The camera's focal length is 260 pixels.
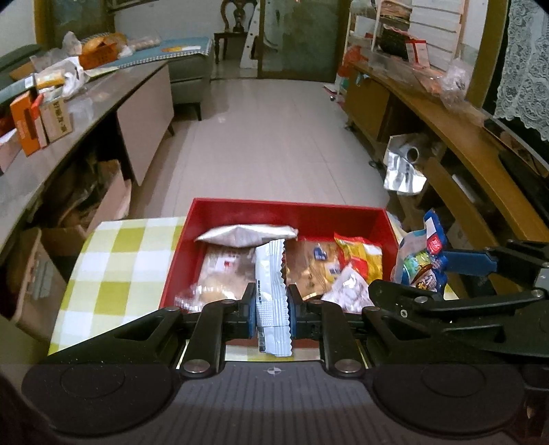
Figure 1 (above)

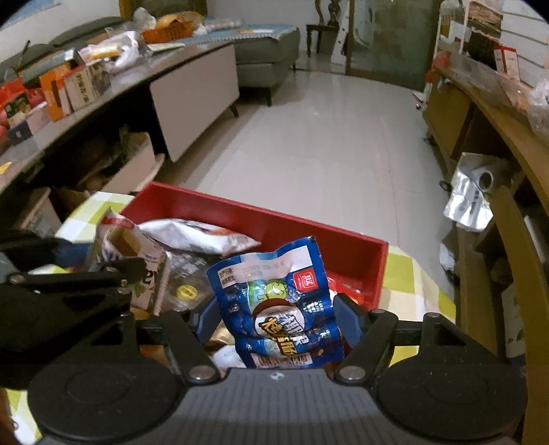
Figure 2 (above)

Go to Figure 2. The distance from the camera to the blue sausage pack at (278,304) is 131 mm.
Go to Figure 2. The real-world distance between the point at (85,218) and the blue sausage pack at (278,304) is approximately 408 mm.
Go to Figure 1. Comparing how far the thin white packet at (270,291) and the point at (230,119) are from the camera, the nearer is the thin white packet at (270,291).
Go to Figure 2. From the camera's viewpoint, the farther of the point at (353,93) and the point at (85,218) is the point at (353,93).
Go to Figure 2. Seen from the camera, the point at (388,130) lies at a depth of 1084 mm.
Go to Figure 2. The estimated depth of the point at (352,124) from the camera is 1112 mm.
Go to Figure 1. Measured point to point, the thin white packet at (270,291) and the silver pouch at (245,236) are 223 mm apart.
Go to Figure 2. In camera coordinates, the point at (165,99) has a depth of 605 mm.
